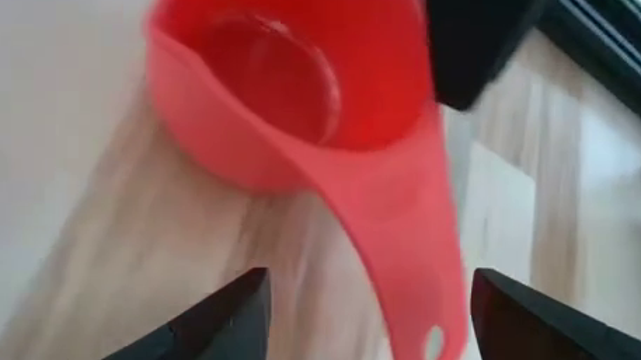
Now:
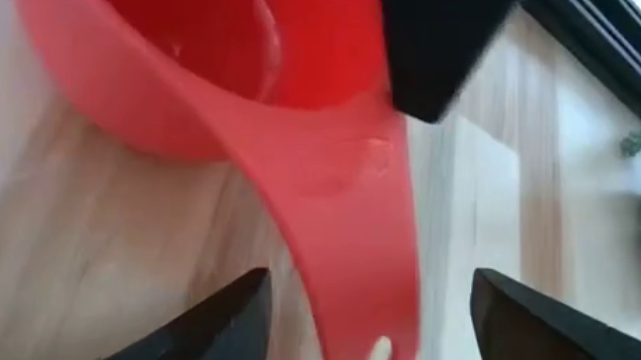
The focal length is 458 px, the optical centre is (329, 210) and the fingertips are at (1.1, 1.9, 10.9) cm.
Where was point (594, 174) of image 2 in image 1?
[617, 201]
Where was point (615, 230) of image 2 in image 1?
[639, 258]
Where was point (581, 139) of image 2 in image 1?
[605, 166]
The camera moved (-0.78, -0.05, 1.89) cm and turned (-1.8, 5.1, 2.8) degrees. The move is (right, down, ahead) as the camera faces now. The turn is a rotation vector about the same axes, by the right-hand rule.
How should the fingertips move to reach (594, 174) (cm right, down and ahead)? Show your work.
In image 1: (617, 201)
Lens distortion: small
With the camera's turn undone = (617, 201) rotated by (1.8, -5.1, -2.8) degrees = (562, 175)
Disparity in x = 562 - 594 = -32 px
Pixels from centre = 562 - 329 = 233 px
Depth = (focal length · move right - pixels from centre · move ahead) / disparity = (458 · (-0.78) - 233 · 1.89) / (-32) = (-357.24 - 440.37) / (-32) = -797.61 / (-32) = 24.9 cm
Right of the camera = (x - centre x) · depth / focal length = (594 - 329) · 24.9 / 458 = 14.4 cm
Down from the camera = (y - centre y) · depth / focal length = (174 - 210) · 24.9 / 458 = -2.0 cm
From the fingertips = (right, down, depth) - fingertips = (14.4, -2.0, 24.9) - (1.1, 1.9, 10.9) = (13.3, -3.9, 14.0) cm
Between the fingers? no
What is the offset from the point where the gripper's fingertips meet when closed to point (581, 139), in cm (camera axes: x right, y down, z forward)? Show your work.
In image 1: (605, 166)
Lens distortion: small
With the camera's turn undone = (605, 166) rotated by (1.8, -5.1, -2.8) degrees = (550, 142)
Disparity in x = 550 - 581 = -31 px
Pixels from centre = 550 - 329 = 221 px
Depth = (focal length · move right - pixels from centre · move ahead) / disparity = (458 · (-0.78) - 221 · 1.89) / (-31) = (-357.24 - 417.69) / (-31) = -774.93 / (-31) = 25.0 cm
Right of the camera = (x - centre x) · depth / focal length = (581 - 329) · 25.0 / 458 = 13.8 cm
Down from the camera = (y - centre y) · depth / focal length = (139 - 210) · 25.0 / 458 = -3.9 cm
From the fingertips = (right, down, depth) - fingertips = (13.8, -3.9, 25.0) - (1.1, 1.9, 10.9) = (12.7, -5.8, 14.1) cm
Between the fingers? no
